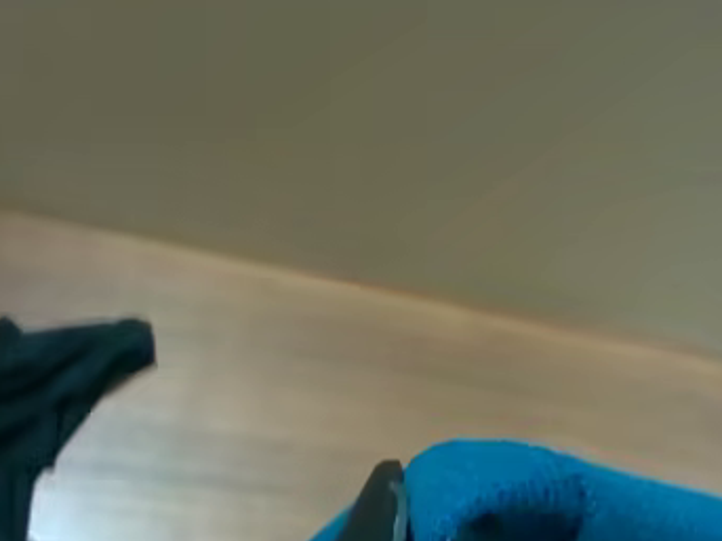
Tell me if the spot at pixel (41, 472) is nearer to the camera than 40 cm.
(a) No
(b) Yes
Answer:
a
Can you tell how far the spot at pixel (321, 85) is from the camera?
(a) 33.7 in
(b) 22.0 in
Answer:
b
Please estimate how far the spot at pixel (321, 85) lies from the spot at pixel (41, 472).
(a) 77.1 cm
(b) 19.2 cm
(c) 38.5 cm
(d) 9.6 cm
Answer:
c
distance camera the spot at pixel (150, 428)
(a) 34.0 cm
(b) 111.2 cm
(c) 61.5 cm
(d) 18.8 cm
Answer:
c
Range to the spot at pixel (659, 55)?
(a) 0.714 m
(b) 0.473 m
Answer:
b
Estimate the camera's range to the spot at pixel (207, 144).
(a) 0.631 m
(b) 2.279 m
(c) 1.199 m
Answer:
a
